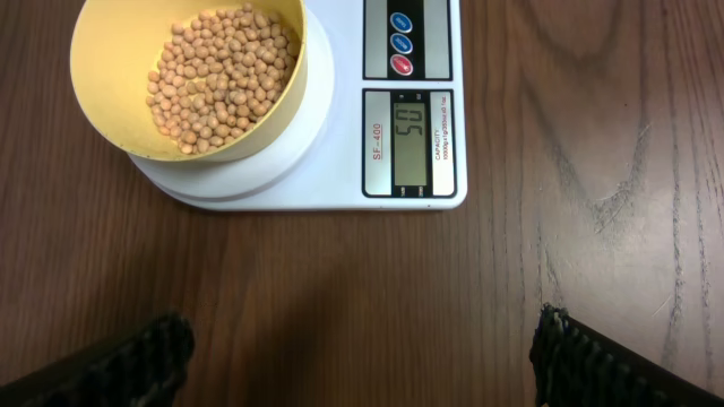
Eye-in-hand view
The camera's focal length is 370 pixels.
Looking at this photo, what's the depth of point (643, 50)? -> 22.9 centimeters
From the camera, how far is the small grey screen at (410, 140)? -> 21.7 centimeters
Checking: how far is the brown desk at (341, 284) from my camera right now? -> 22.0 centimeters
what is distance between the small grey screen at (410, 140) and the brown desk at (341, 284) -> 9.5 centimeters
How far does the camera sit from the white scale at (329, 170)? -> 21.5 centimeters
